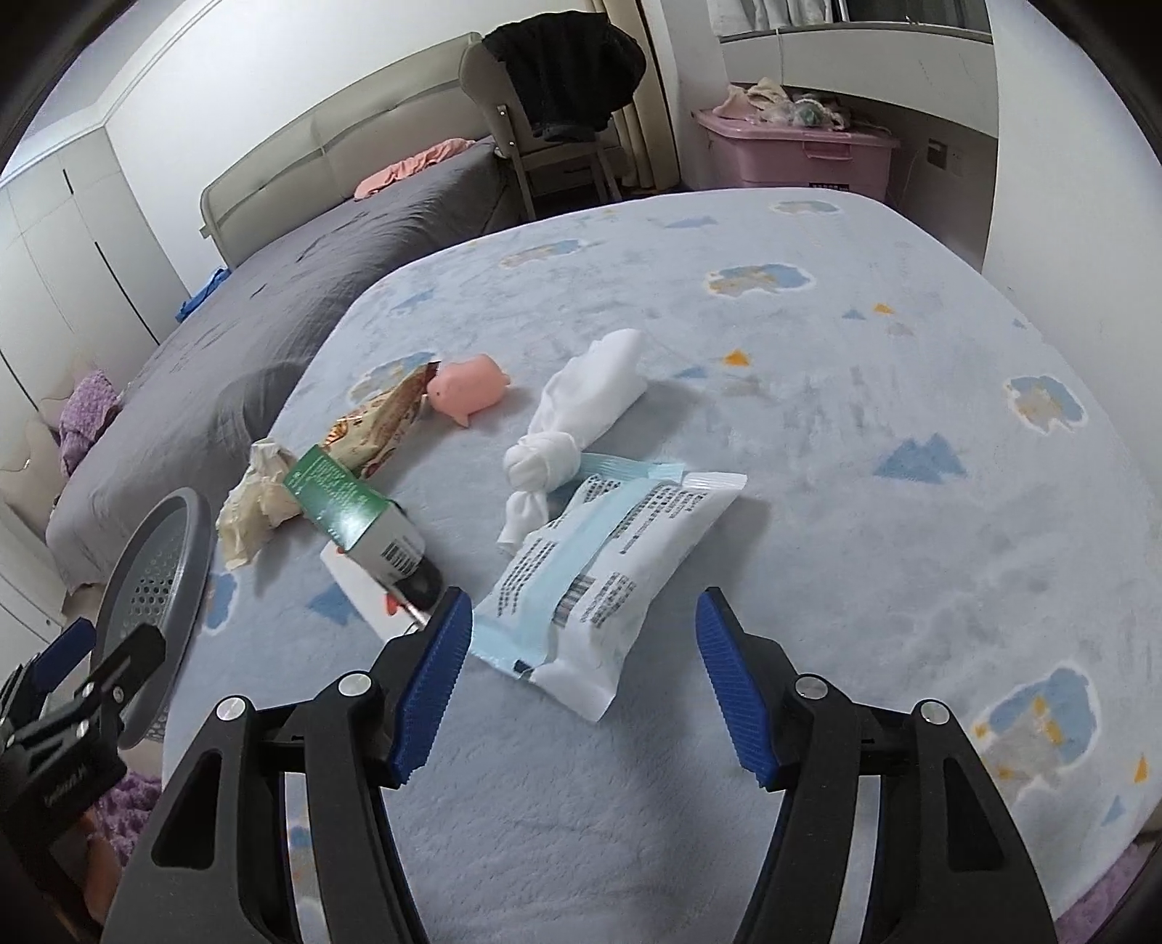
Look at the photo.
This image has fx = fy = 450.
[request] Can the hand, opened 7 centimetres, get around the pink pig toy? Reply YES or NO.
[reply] YES
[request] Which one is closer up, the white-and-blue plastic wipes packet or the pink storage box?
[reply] Closer: the white-and-blue plastic wipes packet
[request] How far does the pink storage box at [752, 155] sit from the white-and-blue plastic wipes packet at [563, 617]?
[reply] Looks like 117.2 centimetres.
